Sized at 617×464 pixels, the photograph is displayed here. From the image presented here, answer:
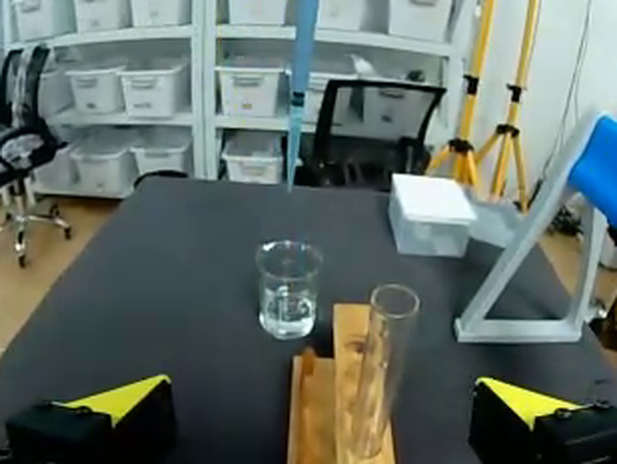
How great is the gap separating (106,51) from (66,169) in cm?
72.2

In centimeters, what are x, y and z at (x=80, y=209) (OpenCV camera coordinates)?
(-129.4, -13.2, 214.7)

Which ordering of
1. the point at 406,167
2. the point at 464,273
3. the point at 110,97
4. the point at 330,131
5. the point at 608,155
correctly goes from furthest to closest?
the point at 110,97, the point at 406,167, the point at 330,131, the point at 464,273, the point at 608,155

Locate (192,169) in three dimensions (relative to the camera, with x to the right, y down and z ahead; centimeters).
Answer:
(-59.6, -32.3, 209.8)

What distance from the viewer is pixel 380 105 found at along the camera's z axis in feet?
4.54

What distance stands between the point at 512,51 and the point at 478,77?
0.71 metres

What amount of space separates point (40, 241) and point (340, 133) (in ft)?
5.21

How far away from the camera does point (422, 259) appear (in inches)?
22.30

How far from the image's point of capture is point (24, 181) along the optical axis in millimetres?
2102

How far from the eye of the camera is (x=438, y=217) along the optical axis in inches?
21.30

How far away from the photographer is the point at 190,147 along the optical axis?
2.07 metres

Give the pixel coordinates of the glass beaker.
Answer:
[288, 291]

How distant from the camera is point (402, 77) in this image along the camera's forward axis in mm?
2064

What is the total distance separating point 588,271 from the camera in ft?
1.23

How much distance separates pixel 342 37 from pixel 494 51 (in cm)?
96.4

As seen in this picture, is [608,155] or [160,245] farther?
[160,245]

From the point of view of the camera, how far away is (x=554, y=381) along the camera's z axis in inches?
14.72

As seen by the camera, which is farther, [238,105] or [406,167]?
[238,105]

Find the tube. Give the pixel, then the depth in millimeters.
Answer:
(380,357), 178 millimeters
